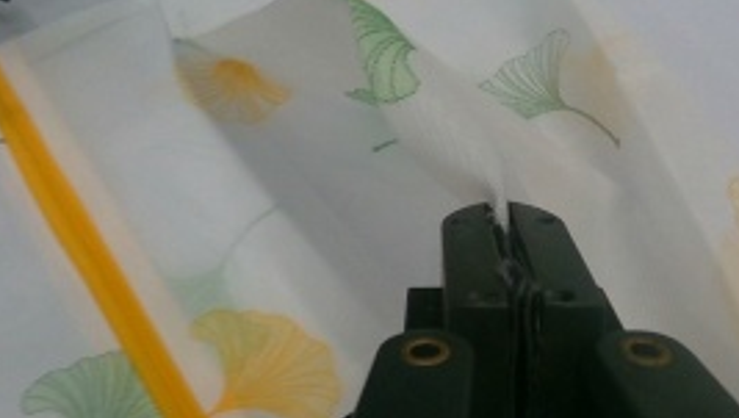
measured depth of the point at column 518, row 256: 10.3 cm
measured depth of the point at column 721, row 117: 22.3 cm
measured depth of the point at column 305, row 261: 20.6 cm
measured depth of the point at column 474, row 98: 23.5 cm
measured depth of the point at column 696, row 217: 20.0 cm
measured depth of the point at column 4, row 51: 27.7 cm
